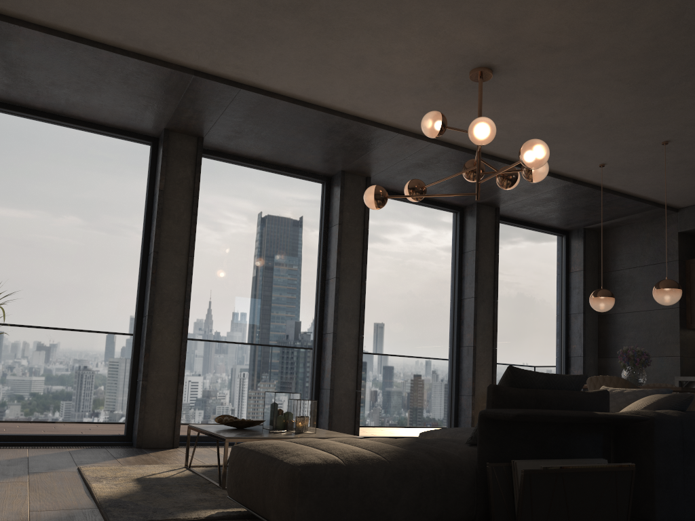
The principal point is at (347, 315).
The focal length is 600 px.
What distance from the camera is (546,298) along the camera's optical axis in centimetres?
835

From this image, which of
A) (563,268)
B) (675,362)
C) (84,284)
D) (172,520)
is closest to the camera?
(172,520)

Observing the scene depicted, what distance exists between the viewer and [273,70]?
4662 mm

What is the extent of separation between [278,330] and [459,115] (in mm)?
2831

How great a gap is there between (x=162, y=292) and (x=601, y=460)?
4161 mm

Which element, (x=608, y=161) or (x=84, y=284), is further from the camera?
(x=608, y=161)

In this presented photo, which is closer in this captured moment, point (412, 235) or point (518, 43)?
point (518, 43)

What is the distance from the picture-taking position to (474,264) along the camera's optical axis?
741 cm

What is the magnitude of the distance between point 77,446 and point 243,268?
2322mm

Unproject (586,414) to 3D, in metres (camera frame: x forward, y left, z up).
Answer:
(2.68, -1.07, -0.44)

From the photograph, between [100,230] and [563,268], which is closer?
[100,230]

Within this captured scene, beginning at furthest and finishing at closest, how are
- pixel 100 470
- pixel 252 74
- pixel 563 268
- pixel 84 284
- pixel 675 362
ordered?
pixel 563 268, pixel 675 362, pixel 84 284, pixel 252 74, pixel 100 470

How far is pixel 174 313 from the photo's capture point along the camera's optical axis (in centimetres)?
566

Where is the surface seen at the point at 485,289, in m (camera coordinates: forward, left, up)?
(7.49, -1.73, 0.33)

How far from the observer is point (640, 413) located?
9.76ft

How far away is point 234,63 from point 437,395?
14.7 ft

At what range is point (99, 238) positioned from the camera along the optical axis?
5652 mm

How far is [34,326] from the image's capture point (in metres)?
5.34

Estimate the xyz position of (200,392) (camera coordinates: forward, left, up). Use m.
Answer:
(5.98, 1.47, -0.77)

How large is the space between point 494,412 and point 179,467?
2.51 meters

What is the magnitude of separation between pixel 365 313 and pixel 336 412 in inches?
48.9

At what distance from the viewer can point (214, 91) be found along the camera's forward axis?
4.95 metres

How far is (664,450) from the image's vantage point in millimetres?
2872
